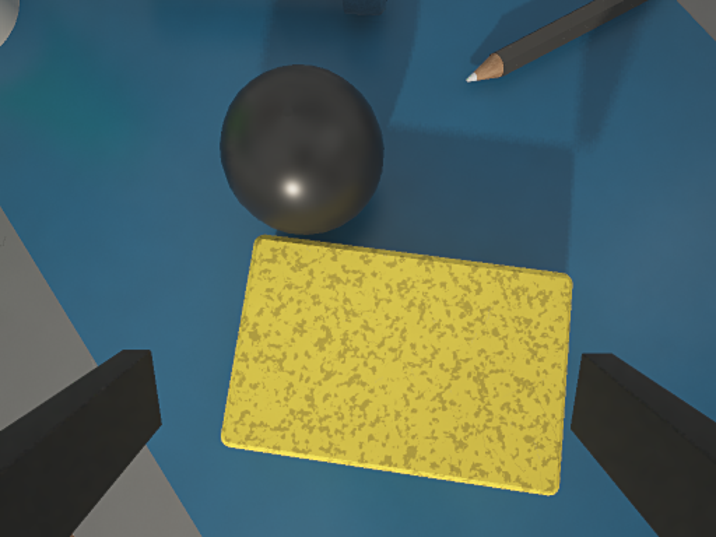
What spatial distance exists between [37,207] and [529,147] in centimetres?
19.9

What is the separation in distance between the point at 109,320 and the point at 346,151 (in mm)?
114

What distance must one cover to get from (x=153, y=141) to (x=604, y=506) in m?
0.220

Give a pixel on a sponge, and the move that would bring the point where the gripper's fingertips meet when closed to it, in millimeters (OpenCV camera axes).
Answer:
(402, 364), offset (12, -1, 22)

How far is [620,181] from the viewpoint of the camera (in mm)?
146

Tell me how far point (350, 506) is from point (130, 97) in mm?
183

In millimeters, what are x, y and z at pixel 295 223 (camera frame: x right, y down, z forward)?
(-19, -14, 112)

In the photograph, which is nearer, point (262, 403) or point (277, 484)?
point (262, 403)

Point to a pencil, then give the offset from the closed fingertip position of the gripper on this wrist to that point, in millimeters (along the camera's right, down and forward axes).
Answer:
(551, 37), offset (73, -120, 51)

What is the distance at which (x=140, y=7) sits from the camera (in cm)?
16.0

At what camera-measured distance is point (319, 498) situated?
13.4 centimetres

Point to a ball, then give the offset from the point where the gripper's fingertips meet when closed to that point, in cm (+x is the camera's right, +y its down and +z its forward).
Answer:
(301, 148), offset (-1.6, -6.2, 0.4)

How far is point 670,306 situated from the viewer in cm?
13.9

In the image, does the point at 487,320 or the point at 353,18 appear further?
the point at 353,18

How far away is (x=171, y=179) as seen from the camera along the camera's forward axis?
0.492 ft

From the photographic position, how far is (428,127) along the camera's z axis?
15.0cm

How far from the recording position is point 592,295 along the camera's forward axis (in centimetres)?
14.0

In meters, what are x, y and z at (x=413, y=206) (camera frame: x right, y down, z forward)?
(0.022, -0.025, 0.146)

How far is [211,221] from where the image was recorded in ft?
0.483
